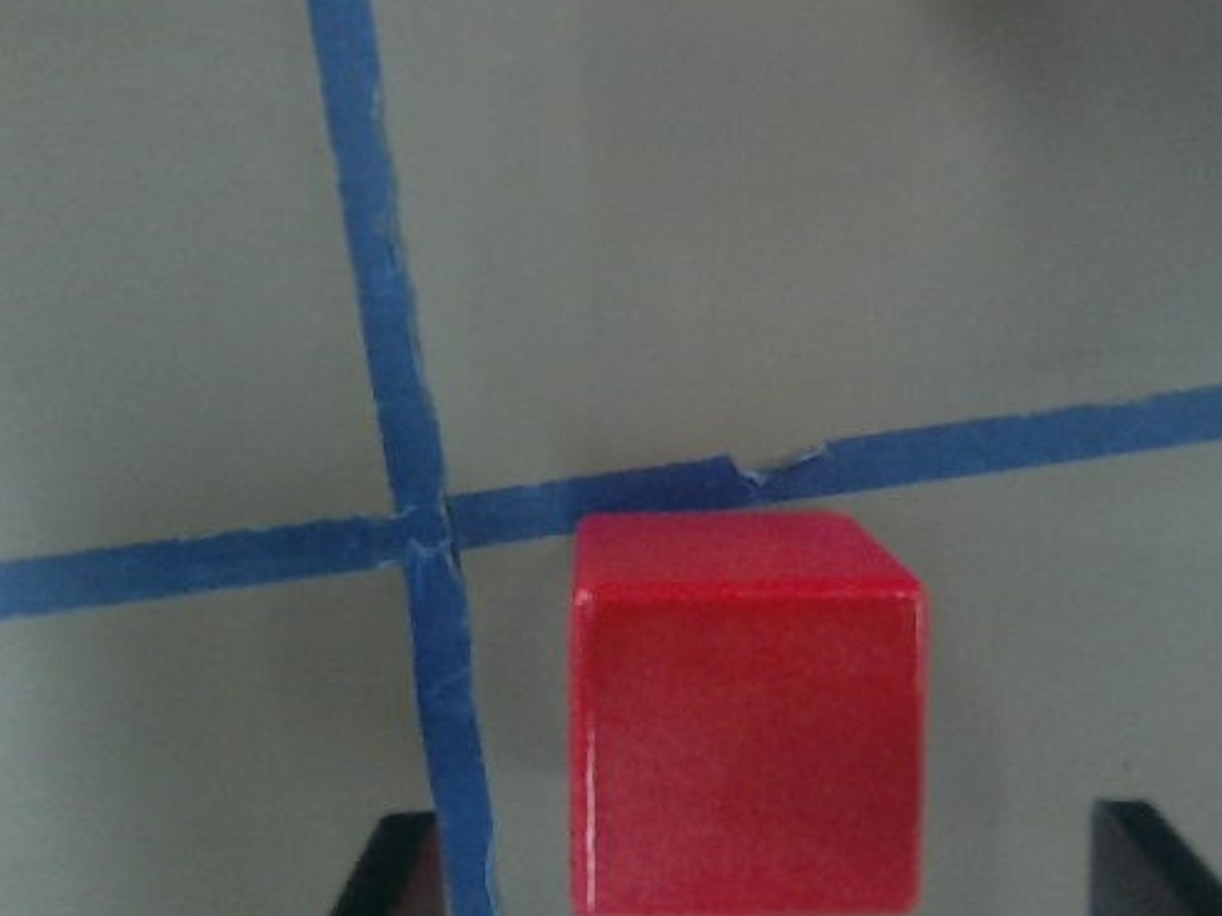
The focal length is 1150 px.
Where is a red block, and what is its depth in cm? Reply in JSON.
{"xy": [747, 645], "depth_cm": 15.3}
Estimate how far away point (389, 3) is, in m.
0.186
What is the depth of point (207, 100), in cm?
18.7
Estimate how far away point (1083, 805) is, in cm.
21.3
